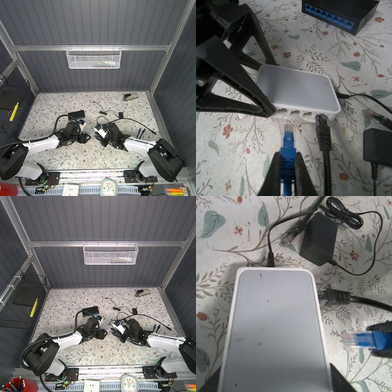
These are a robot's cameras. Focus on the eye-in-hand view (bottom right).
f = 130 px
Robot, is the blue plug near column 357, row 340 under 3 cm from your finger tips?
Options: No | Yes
No
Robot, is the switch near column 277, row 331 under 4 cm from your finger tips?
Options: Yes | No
Yes
